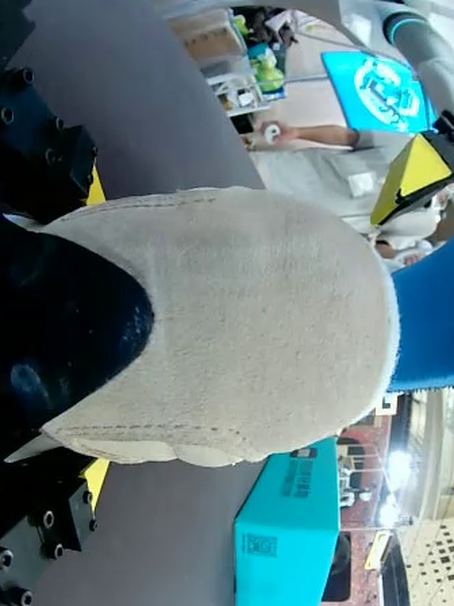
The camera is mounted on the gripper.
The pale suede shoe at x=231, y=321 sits 5.6 cm from the camera.
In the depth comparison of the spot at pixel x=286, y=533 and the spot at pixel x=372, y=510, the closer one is the spot at pixel x=286, y=533.
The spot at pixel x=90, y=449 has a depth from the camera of 6.4 cm.
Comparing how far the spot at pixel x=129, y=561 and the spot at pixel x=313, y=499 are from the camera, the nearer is the spot at pixel x=129, y=561.
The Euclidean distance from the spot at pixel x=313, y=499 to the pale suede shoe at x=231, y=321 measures 41.2 cm.
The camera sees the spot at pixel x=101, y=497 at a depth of 11.3 cm.
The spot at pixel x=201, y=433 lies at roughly 5.7 cm from the camera.
